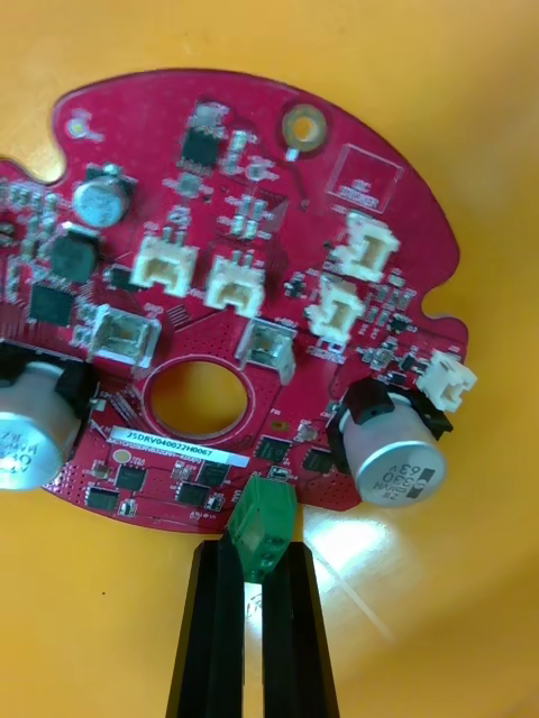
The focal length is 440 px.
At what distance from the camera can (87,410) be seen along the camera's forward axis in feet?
0.293

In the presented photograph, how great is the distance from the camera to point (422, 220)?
3.12 inches

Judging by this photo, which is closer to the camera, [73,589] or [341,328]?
[341,328]

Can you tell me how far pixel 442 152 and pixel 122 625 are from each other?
13.4 cm

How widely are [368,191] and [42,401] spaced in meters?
0.067

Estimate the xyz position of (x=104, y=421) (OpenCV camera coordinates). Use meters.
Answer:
(-0.032, 0.015, 0.091)

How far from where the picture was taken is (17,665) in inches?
4.66

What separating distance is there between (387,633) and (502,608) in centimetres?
3.0

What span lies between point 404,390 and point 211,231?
0.048 m

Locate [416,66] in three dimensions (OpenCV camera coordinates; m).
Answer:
(0.028, -0.051, 0.079)

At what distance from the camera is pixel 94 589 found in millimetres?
111

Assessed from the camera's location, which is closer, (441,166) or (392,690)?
(441,166)

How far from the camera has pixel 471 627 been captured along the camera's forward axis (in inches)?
4.47

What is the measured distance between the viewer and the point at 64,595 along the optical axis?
4.40 inches

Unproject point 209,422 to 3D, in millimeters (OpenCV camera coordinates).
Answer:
(-11, 16, 95)

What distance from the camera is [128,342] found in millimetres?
83

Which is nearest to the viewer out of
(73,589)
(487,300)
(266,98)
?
(266,98)

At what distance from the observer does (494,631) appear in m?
0.114

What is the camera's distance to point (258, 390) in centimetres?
8.6

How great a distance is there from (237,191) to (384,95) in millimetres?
34

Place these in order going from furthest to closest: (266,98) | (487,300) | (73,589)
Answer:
(73,589) > (487,300) > (266,98)

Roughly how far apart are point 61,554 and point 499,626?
0.372ft

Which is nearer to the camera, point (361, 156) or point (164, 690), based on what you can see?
point (361, 156)
